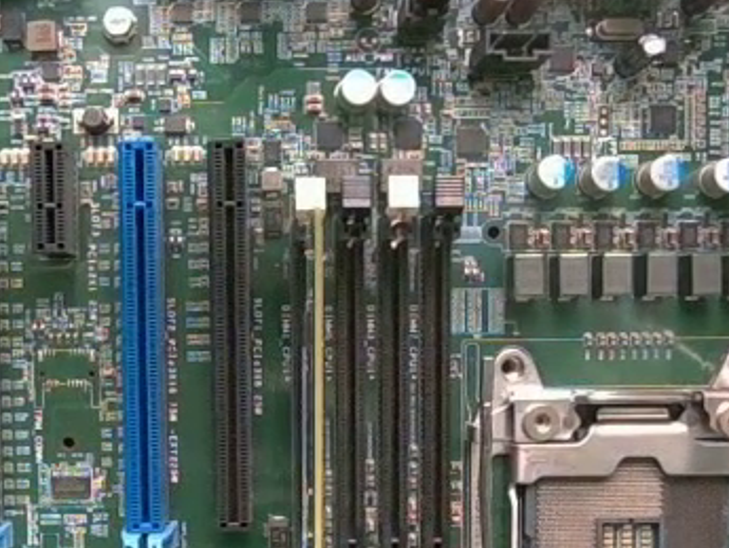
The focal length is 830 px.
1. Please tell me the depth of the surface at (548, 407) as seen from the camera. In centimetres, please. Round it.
20 cm.
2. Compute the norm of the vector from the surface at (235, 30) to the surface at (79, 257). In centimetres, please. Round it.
7 cm.
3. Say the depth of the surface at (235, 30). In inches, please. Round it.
8 in.
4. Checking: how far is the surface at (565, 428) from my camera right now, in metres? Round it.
0.20 m.
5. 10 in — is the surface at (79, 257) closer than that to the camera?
Yes.
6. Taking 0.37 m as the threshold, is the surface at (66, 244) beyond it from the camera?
No.
